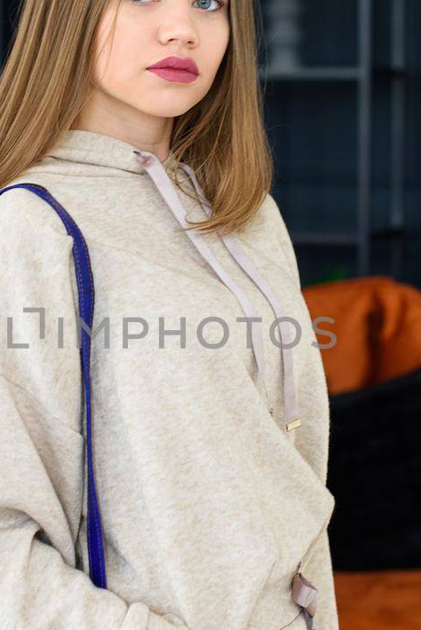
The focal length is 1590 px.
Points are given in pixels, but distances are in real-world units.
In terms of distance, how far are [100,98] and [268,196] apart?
193 millimetres

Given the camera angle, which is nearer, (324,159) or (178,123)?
(178,123)

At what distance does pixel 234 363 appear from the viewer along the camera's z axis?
114 centimetres

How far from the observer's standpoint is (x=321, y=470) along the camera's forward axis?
4.16 feet

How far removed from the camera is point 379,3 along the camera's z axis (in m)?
4.69

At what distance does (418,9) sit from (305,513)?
12.0 feet

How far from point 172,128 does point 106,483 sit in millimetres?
340

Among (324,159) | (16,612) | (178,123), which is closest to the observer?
(16,612)

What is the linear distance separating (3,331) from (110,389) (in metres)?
0.09

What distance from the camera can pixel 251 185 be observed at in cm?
127

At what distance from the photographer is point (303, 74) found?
440 cm

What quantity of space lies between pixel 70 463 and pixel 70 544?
0.06m

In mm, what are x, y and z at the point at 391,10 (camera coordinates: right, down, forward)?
(524, -886, 4654)

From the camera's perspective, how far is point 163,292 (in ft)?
3.70

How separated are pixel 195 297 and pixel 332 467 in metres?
1.62

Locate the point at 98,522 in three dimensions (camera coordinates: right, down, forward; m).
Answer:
(-0.08, 0.14, 1.10)

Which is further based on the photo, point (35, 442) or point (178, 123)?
point (178, 123)

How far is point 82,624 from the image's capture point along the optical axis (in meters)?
1.06

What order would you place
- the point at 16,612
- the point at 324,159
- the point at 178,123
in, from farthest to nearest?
the point at 324,159
the point at 178,123
the point at 16,612

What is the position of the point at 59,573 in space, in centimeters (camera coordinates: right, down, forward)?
(-10, 18, 107)

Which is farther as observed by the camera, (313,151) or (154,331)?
(313,151)

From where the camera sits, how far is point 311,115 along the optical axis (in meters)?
4.78

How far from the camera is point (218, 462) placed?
1.11 metres
